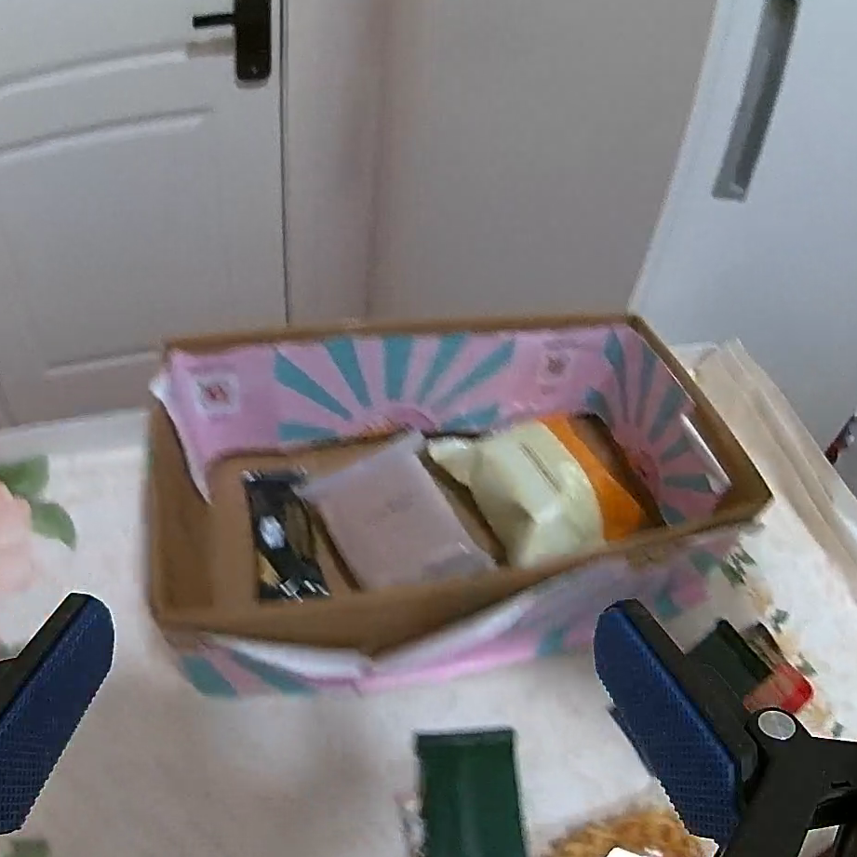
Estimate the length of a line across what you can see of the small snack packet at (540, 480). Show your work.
Physical size ≈ 7.7 cm
Edge pixels: (488, 521), (588, 444)
Apparent size = √((588 − 488)² + (521 − 444)²) = 126 px
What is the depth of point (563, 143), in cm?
47.9
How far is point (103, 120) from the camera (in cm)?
87.5
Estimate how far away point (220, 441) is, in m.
0.365
